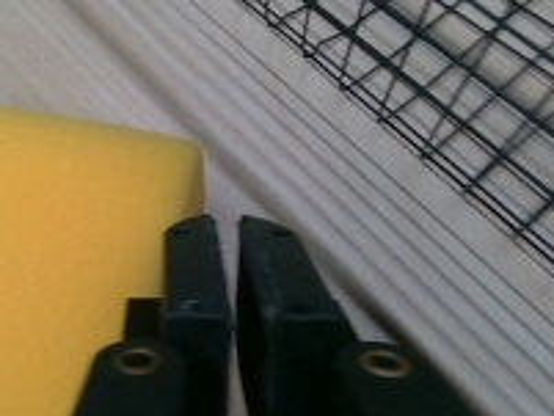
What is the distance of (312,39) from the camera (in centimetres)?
16.5

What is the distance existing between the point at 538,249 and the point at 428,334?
31mm

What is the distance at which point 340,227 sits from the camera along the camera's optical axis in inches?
5.64

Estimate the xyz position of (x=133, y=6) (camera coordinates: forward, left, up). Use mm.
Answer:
(167, 41, 57)

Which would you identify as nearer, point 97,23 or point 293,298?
point 293,298

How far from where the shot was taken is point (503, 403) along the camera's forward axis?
13.0 cm

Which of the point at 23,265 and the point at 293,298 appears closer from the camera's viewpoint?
the point at 293,298

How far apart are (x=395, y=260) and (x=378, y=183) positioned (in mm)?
19

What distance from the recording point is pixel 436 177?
0.150m

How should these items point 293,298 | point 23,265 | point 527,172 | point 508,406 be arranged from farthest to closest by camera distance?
1. point 527,172
2. point 508,406
3. point 23,265
4. point 293,298

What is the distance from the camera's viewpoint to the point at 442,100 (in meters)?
0.159

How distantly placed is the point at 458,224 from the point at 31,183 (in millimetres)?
95

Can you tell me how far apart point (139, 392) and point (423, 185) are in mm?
103

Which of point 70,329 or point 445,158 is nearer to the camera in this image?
point 70,329

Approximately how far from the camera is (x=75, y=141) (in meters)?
0.119

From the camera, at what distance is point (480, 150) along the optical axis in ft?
0.503

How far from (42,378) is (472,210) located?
0.103 meters

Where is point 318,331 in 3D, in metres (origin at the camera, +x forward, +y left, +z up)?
(0.073, -0.005, -0.015)

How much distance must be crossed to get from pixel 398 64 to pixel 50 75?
0.301ft

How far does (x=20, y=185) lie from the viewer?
11.4 cm

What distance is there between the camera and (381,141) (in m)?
0.153

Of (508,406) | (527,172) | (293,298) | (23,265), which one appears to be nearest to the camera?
(293,298)

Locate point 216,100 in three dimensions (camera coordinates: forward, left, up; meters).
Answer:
(0.155, 0.016, 0.028)
